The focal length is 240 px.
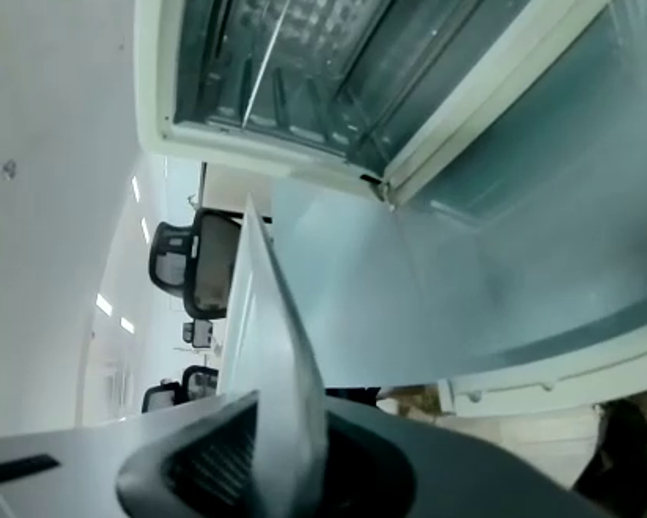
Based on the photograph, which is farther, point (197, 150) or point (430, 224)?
point (430, 224)

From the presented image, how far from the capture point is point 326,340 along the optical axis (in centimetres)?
36.8

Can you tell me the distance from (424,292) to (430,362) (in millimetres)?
64

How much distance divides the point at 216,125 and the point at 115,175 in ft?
12.175

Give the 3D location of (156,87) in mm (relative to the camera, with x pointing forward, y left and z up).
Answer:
(119, 108, 122)

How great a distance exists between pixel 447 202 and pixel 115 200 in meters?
3.611

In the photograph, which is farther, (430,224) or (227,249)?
(227,249)

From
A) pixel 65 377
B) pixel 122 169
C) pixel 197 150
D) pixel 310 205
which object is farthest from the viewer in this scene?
pixel 122 169

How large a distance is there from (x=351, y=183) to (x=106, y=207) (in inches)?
136.07

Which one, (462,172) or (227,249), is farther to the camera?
(227,249)

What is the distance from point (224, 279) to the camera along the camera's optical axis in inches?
35.04

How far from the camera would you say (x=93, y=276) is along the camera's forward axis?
1886mm

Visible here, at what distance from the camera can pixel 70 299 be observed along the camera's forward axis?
63.15 inches

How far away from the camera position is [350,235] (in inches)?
13.63

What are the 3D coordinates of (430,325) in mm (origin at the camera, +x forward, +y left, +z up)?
(208, -98, -58)

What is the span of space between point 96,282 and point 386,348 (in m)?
3.046

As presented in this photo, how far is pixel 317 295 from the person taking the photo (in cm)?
41.8

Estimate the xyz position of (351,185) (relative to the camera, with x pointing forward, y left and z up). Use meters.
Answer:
(0.248, -0.031, 0.077)

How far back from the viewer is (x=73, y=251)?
5.814ft

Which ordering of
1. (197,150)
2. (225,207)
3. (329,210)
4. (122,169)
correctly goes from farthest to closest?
(122,169)
(225,207)
(329,210)
(197,150)

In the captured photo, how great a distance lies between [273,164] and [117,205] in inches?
135.44

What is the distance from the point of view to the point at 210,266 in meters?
0.867

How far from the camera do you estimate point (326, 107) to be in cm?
25.8
